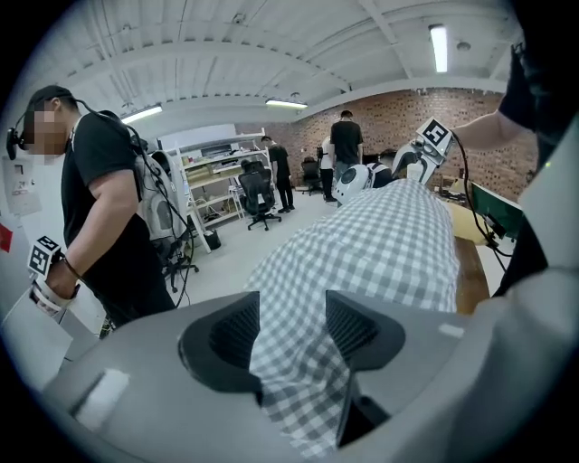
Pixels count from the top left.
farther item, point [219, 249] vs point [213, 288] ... Point [219, 249]
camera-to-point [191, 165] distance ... 2.35 m
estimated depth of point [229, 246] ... 2.13 m
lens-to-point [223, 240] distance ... 2.33 m
